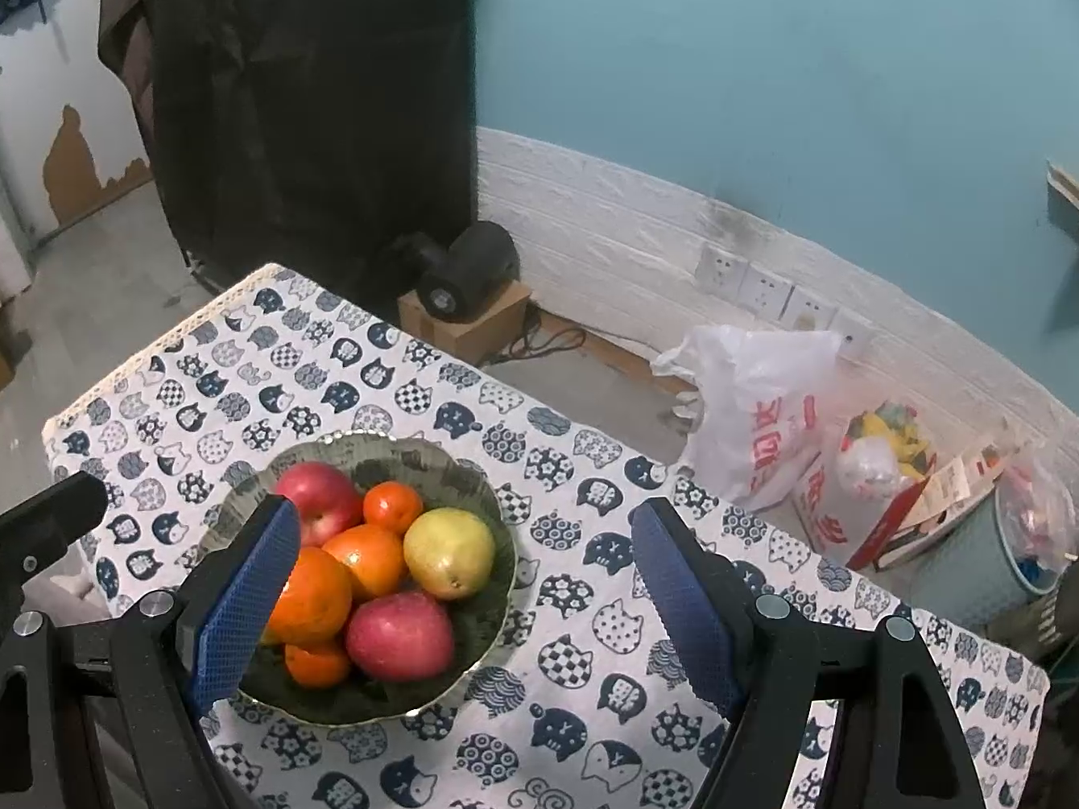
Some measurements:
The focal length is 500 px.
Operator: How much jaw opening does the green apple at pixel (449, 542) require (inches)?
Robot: Best guess: 2.4 inches.
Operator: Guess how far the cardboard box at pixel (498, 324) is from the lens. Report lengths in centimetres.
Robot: Roughly 102.9 centimetres from the viewpoint.
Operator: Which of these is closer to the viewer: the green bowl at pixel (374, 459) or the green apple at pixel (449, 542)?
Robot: The green apple is the nearer one.
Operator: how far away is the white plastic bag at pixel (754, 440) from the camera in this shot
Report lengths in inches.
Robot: 26.9 inches or so.
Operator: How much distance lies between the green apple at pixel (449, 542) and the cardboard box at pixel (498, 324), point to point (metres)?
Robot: Looks like 0.752 metres.
